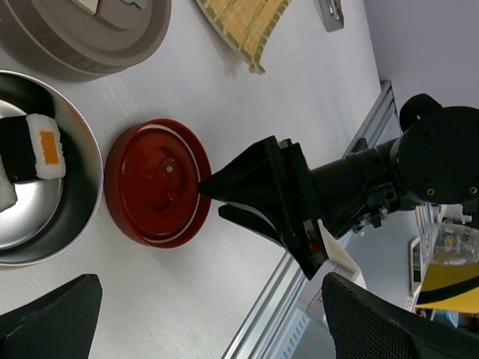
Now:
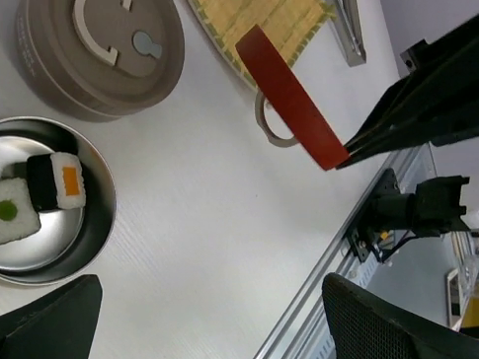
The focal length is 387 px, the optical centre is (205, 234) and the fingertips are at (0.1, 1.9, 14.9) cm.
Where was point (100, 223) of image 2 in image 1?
[82, 196]
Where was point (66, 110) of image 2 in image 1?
[38, 66]
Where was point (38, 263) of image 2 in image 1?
[13, 241]
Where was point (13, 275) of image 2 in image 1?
out of view
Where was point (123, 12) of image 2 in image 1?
out of view
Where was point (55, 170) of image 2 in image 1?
[32, 134]
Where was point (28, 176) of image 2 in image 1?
[0, 141]
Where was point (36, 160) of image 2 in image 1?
[8, 122]
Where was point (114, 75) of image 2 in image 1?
[95, 25]
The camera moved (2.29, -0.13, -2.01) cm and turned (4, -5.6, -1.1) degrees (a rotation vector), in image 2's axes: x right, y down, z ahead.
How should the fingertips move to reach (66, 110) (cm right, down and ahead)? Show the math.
Same point in image 1: (38, 66)
Lens distortion: small
With the camera's turn undone = (38, 66) rotated by (-4, 5.6, 1.1) degrees = (88, 100)
Parallax in x = 88 - 66 = 22 px
Pixels from centre = 88 - 205 = -117 px
Depth = (focal length * move right - pixels from centre * move ahead) / parallax = (387 * 2.29 - (-117) * (-2.01)) / 22 = (886.23 - 235.17) / 22 = 651.06 / 22 = 29.6 cm
Right of the camera = (x - centre x) * depth / focal length = (66 - 205) * 29.6 / 387 = -10.6 cm
Down from the camera = (y - centre y) * depth / focal length = (110 - 234) * 29.6 / 387 = -9.5 cm
Offset = (right, down, depth) - fingertips = (-10.6, -9.5, 29.6) - (0.1, 1.9, 14.9) = (-10.7, -11.4, 14.7) cm
Between the fingers? no
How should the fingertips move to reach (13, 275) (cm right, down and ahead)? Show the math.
Same point in image 1: out of view, so can't triangulate
Depth ≈ 27.2 cm
Right of the camera = (x - centre x) * depth / focal length = (13 - 205) * 27.2 / 387 = -13.5 cm
Down from the camera = (y - centre y) * depth / focal length = (275 - 234) * 27.2 / 387 = 2.9 cm
Offset = (right, down, depth) - fingertips = (-13.5, 2.9, 27.2) - (0.1, 1.9, 14.9) = (-13.6, 1.0, 12.3) cm
Between the fingers? no
